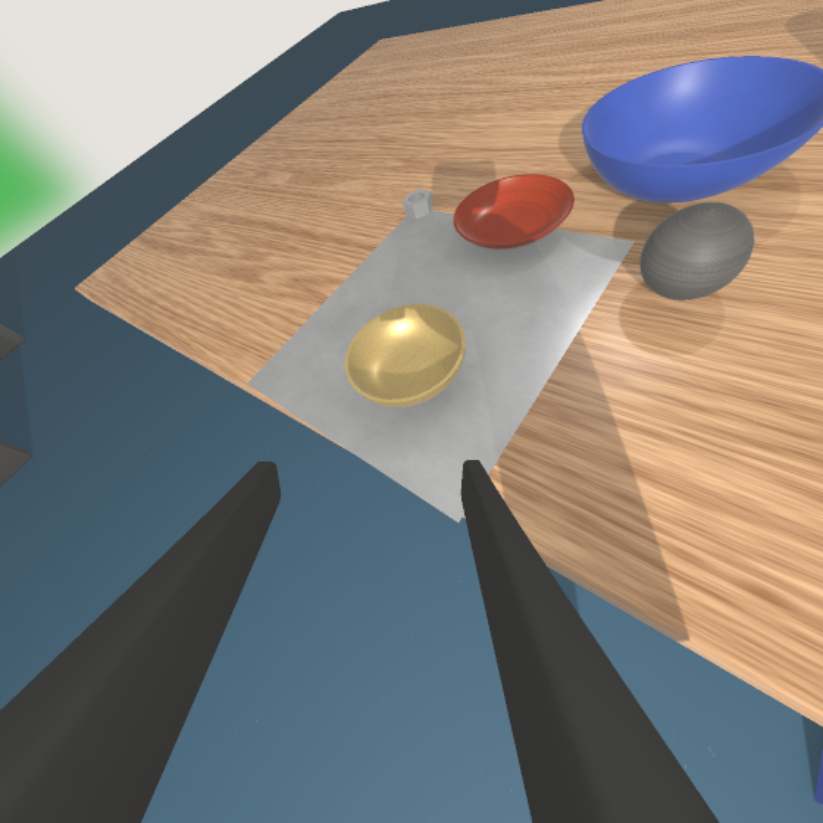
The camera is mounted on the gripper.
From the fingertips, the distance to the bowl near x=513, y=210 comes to 15 in.
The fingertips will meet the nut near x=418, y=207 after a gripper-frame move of 1 in right, 5 in up and 16 in forward.
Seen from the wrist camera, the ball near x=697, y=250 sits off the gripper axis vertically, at 3 in up.
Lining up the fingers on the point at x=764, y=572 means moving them 8 in right and 3 in down.
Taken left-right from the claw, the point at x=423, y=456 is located 1 in right.
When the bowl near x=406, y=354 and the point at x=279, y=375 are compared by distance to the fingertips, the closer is the bowl near x=406, y=354.
